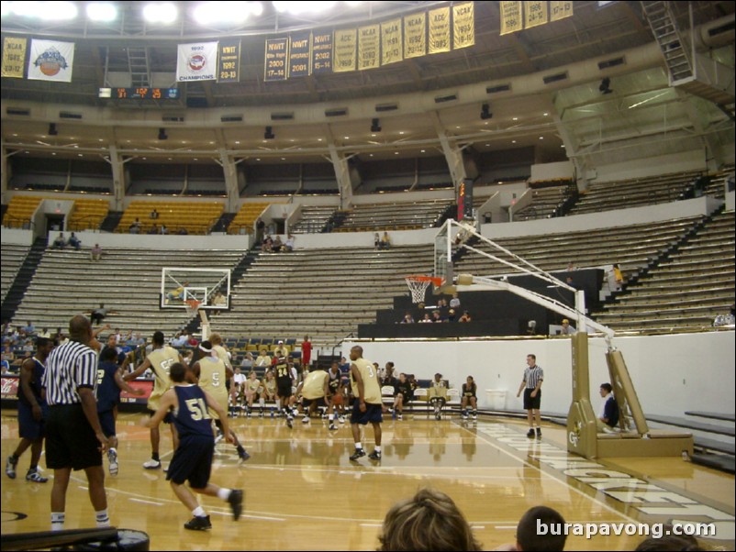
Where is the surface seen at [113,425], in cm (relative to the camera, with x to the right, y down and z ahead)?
(-278, 164, 739)

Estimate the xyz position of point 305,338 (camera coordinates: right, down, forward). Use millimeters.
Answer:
(-1954, 1954, 21062)

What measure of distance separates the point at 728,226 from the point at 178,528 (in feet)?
64.8

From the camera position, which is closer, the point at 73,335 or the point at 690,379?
the point at 73,335

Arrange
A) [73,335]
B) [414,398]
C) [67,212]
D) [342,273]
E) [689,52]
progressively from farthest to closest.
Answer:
1. [67,212]
2. [342,273]
3. [689,52]
4. [414,398]
5. [73,335]

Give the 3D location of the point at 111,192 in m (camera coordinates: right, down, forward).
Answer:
(-13.90, -4.55, 36.72)

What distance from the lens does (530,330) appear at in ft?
58.9

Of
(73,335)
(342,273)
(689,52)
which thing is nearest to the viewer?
(73,335)

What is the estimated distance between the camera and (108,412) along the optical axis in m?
7.36

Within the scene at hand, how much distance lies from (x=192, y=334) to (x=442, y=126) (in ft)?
48.9

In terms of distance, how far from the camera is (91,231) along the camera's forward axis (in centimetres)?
3231

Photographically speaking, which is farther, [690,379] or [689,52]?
[689,52]

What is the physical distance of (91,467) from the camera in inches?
202

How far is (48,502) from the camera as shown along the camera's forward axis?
21.2ft

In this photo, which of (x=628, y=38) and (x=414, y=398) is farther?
(x=628, y=38)

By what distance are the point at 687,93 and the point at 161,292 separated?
21.3 meters

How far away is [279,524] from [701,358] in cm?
1065

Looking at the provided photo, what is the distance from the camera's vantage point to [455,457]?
10125mm

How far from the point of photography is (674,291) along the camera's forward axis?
18078 mm

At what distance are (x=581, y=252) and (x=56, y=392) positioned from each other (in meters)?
21.3

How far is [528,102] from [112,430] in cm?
2556

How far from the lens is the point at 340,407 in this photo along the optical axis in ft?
54.2

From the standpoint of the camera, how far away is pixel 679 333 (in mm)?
14133
